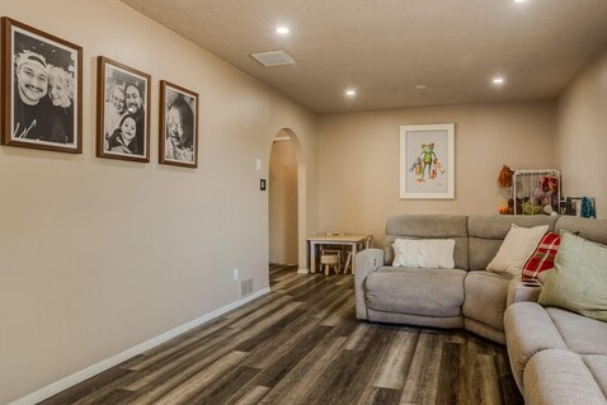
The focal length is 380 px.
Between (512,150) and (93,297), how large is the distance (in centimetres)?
509

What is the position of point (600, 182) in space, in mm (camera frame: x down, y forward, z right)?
(-183, 3192, 2676)

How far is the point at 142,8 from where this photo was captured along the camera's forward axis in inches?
113

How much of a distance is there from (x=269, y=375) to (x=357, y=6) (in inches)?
100

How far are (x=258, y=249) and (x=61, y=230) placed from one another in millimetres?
2183

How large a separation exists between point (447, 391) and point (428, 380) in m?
0.16

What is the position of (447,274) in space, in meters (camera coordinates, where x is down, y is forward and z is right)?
(0.64, 3.22, 1.27)

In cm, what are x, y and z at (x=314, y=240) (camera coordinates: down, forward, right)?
(55, 545, 18)

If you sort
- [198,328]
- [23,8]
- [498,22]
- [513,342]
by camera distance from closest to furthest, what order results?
[513,342] < [23,8] < [498,22] < [198,328]

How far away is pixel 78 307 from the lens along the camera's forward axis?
8.07ft

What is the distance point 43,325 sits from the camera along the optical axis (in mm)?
2275

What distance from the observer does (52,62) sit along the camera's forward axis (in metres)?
2.34

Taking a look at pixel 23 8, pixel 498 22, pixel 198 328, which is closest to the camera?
pixel 23 8

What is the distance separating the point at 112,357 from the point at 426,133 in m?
4.64

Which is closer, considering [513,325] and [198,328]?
[513,325]

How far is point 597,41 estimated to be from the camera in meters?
3.01

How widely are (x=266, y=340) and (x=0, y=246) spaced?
5.74 ft

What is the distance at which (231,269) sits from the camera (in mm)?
3892

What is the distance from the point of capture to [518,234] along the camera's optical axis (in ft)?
10.3

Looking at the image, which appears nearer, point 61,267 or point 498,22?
point 61,267

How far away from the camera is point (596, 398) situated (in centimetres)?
108

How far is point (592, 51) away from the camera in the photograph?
127 inches

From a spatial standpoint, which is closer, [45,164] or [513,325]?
[513,325]
